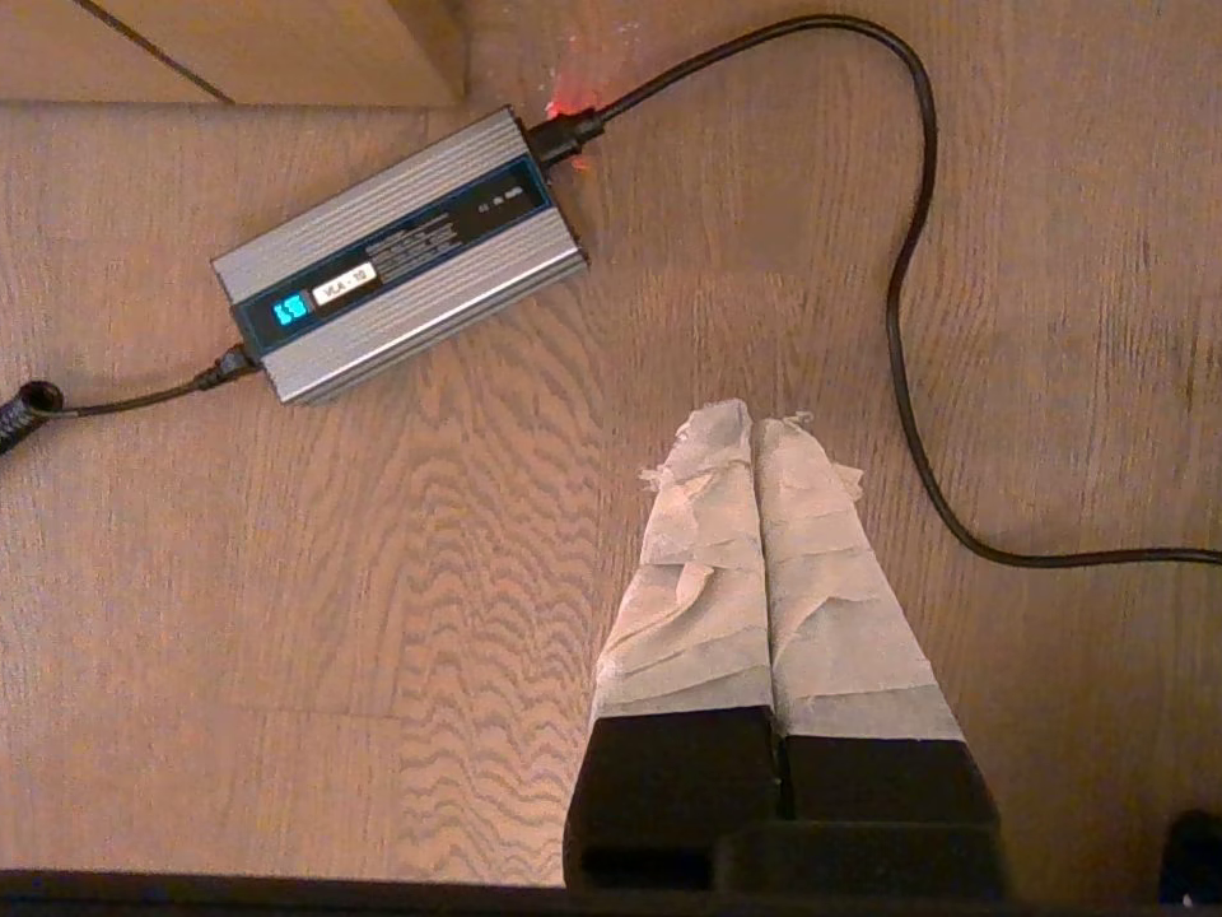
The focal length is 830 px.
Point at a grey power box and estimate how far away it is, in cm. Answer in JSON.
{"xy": [439, 240], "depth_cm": 53.2}
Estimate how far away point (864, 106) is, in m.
0.568
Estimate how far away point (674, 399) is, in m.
0.581
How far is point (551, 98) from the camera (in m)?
0.577
